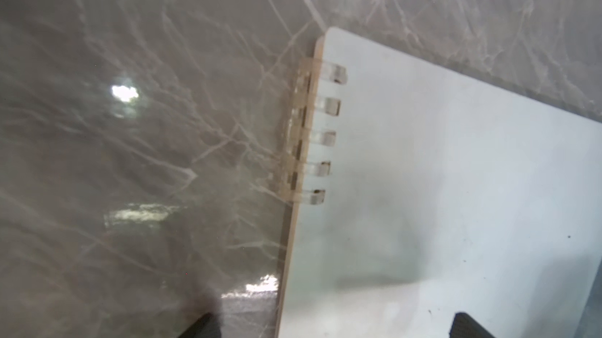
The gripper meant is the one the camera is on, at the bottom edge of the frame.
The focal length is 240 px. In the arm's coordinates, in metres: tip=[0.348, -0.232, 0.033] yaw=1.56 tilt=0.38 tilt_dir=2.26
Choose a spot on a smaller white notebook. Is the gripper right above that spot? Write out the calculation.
Smaller white notebook: at (466, 186)
Going straight down, the gripper lands at: (328, 304)
Error right in the image ≈ 0.064 m
Error up in the image ≈ 0.047 m
Image right, in the arm's axes = (cos(yaw), sin(yaw)) = (cos(1.56), sin(1.56)) = (0.011, 1.000)
Image up, in the arm's axes = (-sin(yaw), cos(yaw)) = (-1.000, 0.011)
Move = error right · image right + error up · image up = 0.064 · (0.011, 1.000) + 0.047 · (-1.000, 0.011) = (-0.046, 0.065) m
Target = tip + move = (0.348, -0.232) + (-0.046, 0.065) = (0.302, -0.167) m
Distance to move = √((-0.046)² + 0.065²) = 0.080 m
Lined up (within 0.02 m)? 0.080 ≥ 0.02, so no
